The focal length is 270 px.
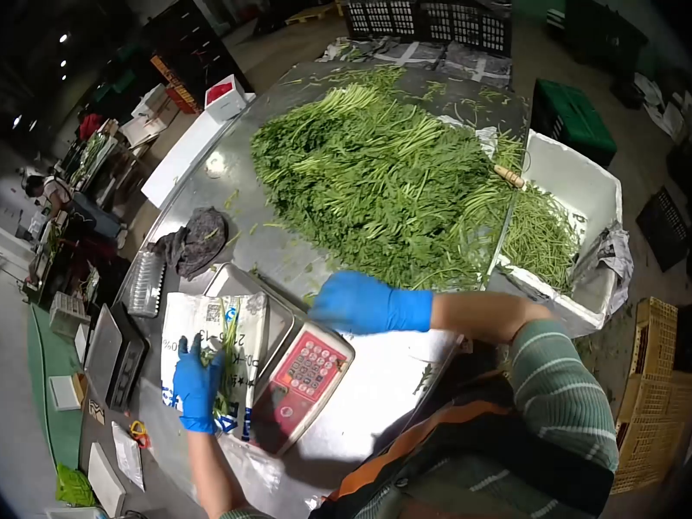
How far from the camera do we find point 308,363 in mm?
481

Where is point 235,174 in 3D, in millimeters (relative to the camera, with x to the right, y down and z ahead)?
(-388, -301, 843)

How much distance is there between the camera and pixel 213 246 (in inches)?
27.74

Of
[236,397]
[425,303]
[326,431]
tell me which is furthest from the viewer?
[326,431]

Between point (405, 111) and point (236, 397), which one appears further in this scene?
point (405, 111)

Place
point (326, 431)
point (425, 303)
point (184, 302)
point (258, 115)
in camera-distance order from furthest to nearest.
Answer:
point (258, 115) → point (184, 302) → point (326, 431) → point (425, 303)

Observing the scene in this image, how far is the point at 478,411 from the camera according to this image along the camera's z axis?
20.2cm

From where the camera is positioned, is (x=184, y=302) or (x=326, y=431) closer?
(x=326, y=431)

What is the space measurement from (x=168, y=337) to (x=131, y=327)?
14.60 inches

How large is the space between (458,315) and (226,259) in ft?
2.08

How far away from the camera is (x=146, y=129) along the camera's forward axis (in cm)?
310.5

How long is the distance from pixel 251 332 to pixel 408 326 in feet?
1.00

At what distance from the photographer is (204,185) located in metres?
0.87

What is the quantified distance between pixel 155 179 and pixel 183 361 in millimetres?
2190

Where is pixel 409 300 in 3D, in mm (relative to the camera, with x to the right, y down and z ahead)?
(79, 51, 322)

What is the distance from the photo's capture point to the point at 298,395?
46.5 centimetres

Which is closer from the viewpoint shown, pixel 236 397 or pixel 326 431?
pixel 236 397

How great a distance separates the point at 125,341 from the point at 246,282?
22.30 inches

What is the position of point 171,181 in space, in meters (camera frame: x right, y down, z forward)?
(-1.304, -0.594, 1.612)

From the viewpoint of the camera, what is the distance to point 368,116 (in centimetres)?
56.0

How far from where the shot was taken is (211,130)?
166.8 cm

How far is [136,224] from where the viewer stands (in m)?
2.20

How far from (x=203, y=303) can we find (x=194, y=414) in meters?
0.29
